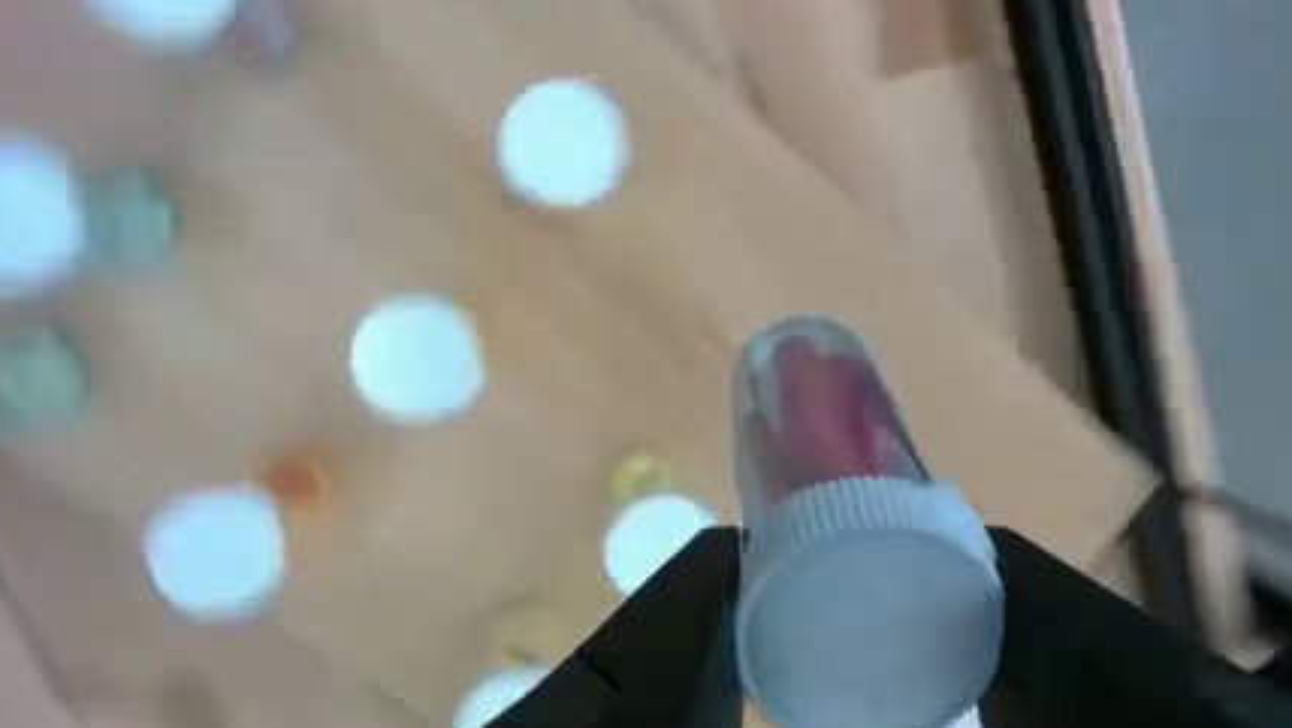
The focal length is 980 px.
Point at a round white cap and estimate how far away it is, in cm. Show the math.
Position in the image: (566, 134)
Edges: (499, 143), (629, 143)
Size in pixels = 629 - 499 = 130 px
Actual size ≈ 2.7 cm
Distance from the camera = focal length * actual size / size in pixels = 980 * 2.7 / 130 = 20.4 cm
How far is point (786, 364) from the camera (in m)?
0.134
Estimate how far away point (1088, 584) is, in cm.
9.1
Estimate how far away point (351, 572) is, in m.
0.273
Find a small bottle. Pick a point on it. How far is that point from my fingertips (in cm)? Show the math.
Where the fingertips would meet: at (876, 580), depth ≈ 10.9 cm
Small bottle: at (873, 596), depth ≈ 8.9 cm
Ahead = object depth - fingertip depth = 8.9 - 10.9 = -2.0 cm
Right of the fingertips ≈ -0.2 cm
Down from the fingertips ≈ -0.2 cm
Distance = sqrt(ahead^2 + right^2 + down^2) = sqrt((-2.0)^2 + (-0.2)^2 + (-0.2)^2) = 2.0 cm
